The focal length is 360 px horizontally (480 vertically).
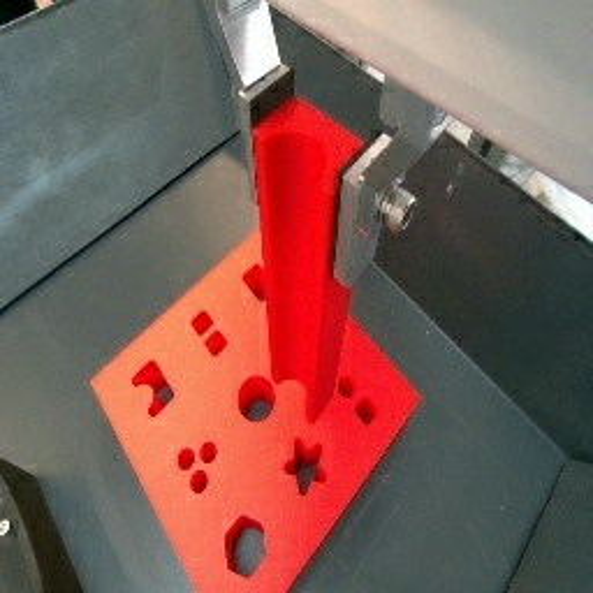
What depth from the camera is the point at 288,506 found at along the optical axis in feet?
1.00

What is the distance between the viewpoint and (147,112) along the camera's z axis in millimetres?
507

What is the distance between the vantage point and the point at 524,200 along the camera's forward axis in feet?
1.00

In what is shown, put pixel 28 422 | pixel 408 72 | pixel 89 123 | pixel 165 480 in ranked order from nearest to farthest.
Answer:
pixel 408 72 < pixel 165 480 < pixel 28 422 < pixel 89 123

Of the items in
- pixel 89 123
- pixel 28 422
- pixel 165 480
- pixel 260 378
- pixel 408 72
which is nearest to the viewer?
pixel 408 72

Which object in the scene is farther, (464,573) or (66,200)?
(66,200)

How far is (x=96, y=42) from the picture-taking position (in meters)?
0.47

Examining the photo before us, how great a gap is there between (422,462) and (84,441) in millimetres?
352

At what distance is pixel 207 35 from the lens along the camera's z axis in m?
0.54

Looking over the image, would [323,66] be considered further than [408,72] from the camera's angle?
Yes

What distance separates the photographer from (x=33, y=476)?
0.36 m

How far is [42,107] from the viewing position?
44.8 cm

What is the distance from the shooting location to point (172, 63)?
52.2cm

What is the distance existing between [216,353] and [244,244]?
10.0 centimetres

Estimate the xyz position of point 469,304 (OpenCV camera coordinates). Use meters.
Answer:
(0.194, 0.007, 0.389)

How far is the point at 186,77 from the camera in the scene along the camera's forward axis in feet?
1.75

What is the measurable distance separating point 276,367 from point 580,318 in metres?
0.28

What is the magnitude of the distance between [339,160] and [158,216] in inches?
17.00

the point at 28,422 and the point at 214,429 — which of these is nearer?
the point at 214,429

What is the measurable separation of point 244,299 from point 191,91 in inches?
11.48

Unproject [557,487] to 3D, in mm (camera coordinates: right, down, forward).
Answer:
(263, 141, 352)

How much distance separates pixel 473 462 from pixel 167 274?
0.39m

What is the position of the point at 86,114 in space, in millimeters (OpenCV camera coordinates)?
(-267, -180, 471)
